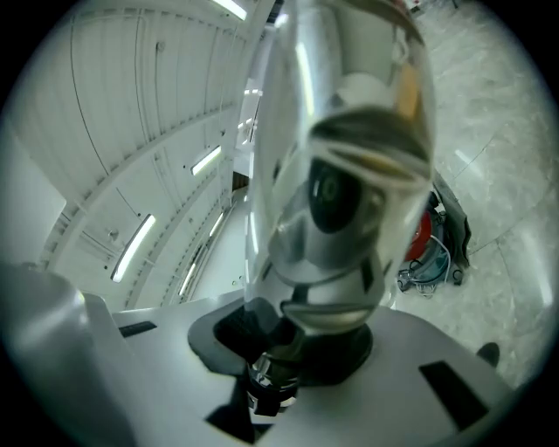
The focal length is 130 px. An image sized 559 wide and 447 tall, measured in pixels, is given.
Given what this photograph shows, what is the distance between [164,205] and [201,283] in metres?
3.774

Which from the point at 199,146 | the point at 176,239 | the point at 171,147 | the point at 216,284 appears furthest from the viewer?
the point at 216,284

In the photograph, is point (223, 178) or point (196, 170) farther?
point (223, 178)

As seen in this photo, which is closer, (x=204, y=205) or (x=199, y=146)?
(x=199, y=146)

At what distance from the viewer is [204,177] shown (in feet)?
11.842

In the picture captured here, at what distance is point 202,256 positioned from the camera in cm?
493.4

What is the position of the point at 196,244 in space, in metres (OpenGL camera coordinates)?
(-2.984, -0.744, -4.258)

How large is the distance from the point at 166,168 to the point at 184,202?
1.246 m

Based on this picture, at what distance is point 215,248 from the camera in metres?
5.486

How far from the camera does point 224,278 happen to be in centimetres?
510.4

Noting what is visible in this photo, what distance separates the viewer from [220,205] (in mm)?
5375

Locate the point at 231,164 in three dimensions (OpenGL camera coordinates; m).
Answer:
(-1.962, 2.404, -4.947)

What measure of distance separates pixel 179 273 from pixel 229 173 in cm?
417.4

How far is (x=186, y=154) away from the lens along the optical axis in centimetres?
240.3

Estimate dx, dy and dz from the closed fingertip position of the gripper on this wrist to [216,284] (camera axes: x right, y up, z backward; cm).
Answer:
(-264.2, -247.8, -477.7)

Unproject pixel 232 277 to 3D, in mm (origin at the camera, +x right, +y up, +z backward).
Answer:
(-2013, -2300, -5219)

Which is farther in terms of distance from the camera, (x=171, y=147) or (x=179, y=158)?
(x=179, y=158)

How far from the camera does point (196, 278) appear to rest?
15.201ft

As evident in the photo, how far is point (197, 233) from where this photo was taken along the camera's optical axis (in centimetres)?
446.4

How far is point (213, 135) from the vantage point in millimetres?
2980

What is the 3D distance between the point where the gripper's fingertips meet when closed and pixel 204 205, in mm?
5092

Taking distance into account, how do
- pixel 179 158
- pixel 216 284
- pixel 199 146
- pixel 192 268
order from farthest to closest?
pixel 216 284 → pixel 192 268 → pixel 199 146 → pixel 179 158

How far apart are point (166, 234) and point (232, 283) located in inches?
136.90

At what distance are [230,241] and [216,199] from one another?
6.542 feet

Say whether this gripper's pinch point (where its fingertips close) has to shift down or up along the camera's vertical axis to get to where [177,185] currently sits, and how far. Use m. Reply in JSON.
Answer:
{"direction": "up", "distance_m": 0.935}

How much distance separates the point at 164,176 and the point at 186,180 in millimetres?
784
